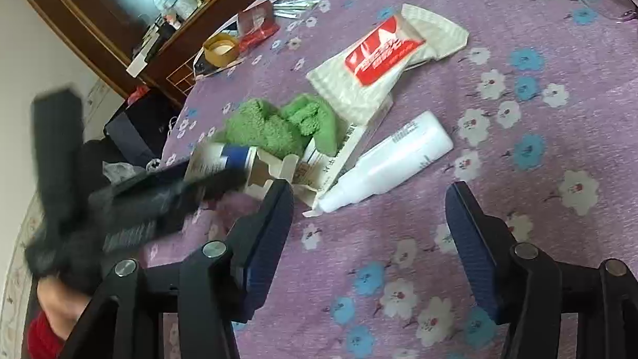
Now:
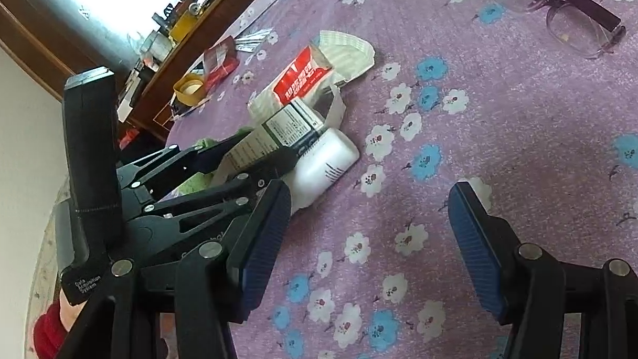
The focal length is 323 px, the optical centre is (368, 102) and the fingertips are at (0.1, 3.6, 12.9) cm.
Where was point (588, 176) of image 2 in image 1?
out of view
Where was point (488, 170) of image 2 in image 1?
[593, 165]
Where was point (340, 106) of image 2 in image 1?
[422, 85]
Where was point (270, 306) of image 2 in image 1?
[326, 297]
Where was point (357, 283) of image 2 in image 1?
[448, 275]
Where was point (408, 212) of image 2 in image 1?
[510, 202]
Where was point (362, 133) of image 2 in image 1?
[452, 115]
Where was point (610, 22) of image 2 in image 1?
out of view
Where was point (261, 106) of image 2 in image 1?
[326, 75]
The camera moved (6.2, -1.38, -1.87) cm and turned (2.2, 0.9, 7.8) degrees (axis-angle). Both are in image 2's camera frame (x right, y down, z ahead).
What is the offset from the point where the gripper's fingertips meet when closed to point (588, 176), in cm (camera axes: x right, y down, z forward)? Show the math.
Match in image 1: out of view, so can't triangulate
Estimated depth ≈ 12.6 cm
Right of the camera ≈ 10.6 cm
Down from the camera ≈ 3.5 cm
From the fingertips = (right, down, depth) − fingertips = (10.6, 3.5, 12.6) − (0.1, 3.6, 12.9) = (10.5, -0.1, -0.3) cm
Is that point where the fingertips would close? no
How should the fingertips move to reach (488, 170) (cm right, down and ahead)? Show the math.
Match in image 1: (593, 165)
Lens distortion: too large to triangulate
Estimated depth ≈ 16.5 cm
Right of the camera ≈ 6.6 cm
Down from the camera ≈ 3.7 cm
From the fingertips = (right, down, depth) − fingertips = (6.6, 3.7, 16.5) − (0.1, 3.6, 12.9) = (6.5, 0.1, 3.6) cm
Is that point where the fingertips would close? no
